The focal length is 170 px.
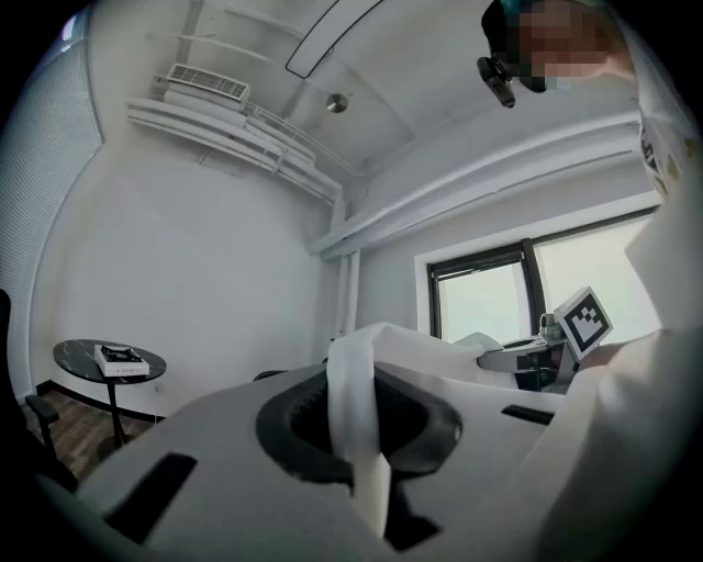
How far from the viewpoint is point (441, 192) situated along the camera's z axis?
1.07 m

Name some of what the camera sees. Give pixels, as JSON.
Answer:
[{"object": "white cloth", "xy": [363, 407]}]

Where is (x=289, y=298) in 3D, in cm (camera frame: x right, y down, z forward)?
(-71.8, 20.9, 183.1)

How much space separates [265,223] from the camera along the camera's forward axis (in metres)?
1.77

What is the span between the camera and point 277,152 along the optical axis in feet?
4.74

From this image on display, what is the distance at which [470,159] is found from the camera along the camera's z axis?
793 mm

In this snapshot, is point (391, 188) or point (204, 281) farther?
point (391, 188)

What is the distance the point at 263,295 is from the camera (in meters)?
1.63

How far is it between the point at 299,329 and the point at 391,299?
1.10m

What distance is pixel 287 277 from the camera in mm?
1859

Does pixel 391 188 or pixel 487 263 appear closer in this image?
pixel 487 263

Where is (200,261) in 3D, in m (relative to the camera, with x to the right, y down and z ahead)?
(-1.446, -0.173, 1.256)

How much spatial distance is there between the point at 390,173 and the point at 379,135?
563mm

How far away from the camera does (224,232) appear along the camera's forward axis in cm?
144.8

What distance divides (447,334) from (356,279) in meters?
1.10

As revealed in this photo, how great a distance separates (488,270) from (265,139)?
2575 mm

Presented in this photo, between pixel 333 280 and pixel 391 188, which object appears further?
pixel 333 280

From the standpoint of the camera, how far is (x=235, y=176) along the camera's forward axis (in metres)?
1.58
